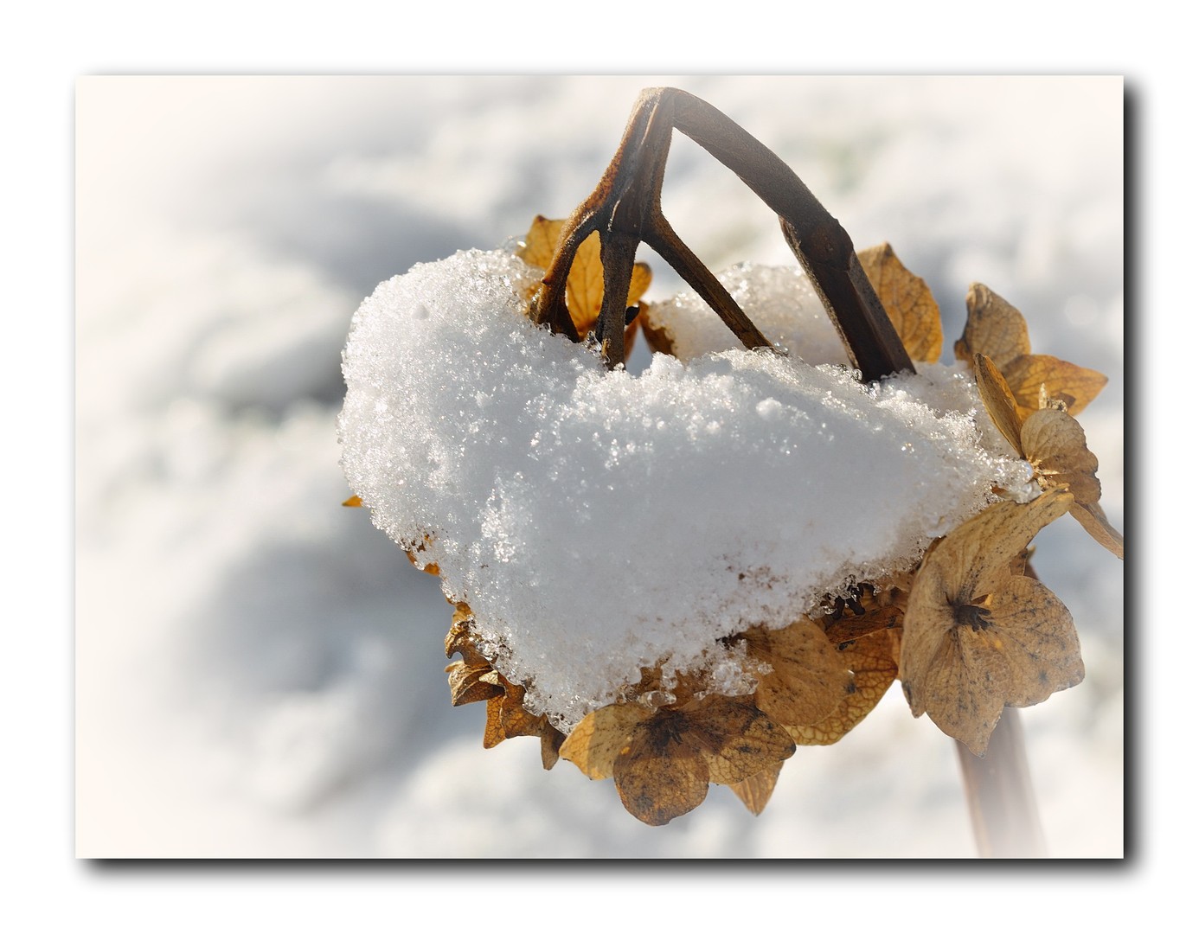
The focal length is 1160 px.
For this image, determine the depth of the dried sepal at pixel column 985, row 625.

15.7cm

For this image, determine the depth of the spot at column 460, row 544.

15.4cm

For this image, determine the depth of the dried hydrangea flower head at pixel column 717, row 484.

14.6cm

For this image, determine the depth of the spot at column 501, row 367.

16.1cm

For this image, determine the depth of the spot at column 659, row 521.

14.5cm

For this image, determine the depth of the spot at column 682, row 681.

15.2cm

